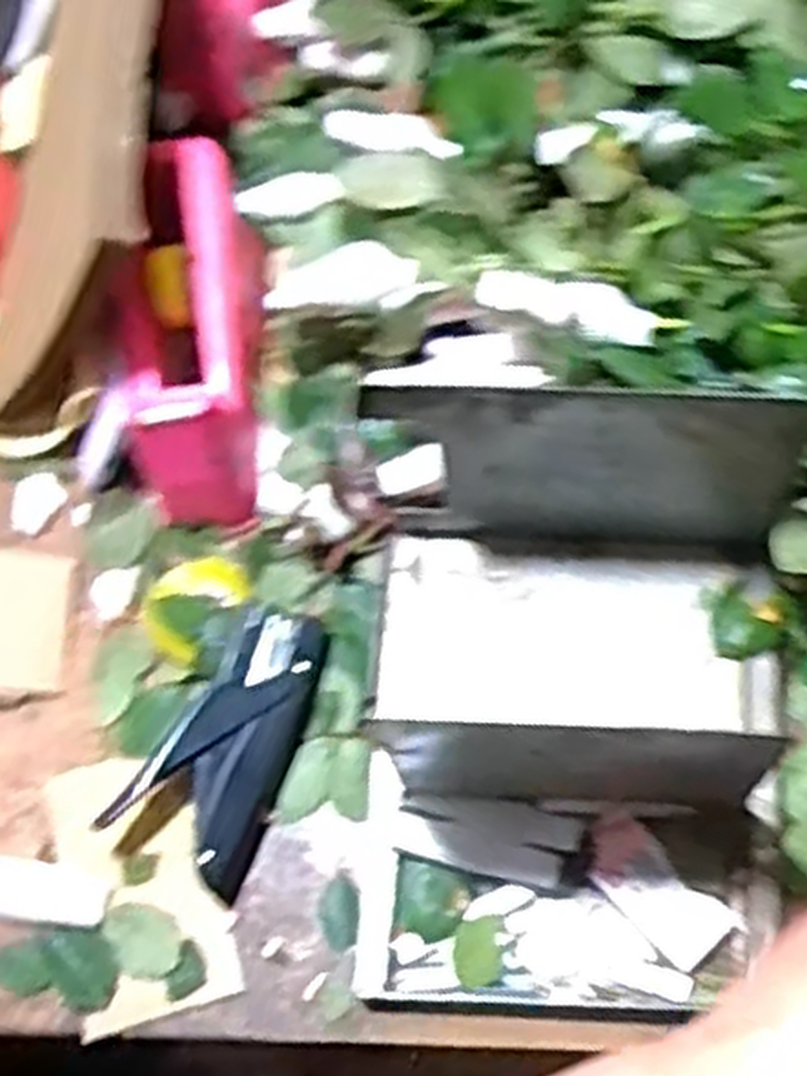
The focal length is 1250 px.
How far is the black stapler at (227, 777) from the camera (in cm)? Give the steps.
Endpoints: (327, 633), (197, 868)
Actual size ~ 14.6 cm
Size in pixels = sqrt((327 - 197)**2 + (868 - 633)**2) = 269 px
Depth = focal length * actual size / size in pixels = 1250 * 14.6 / 269 = 67.8 cm
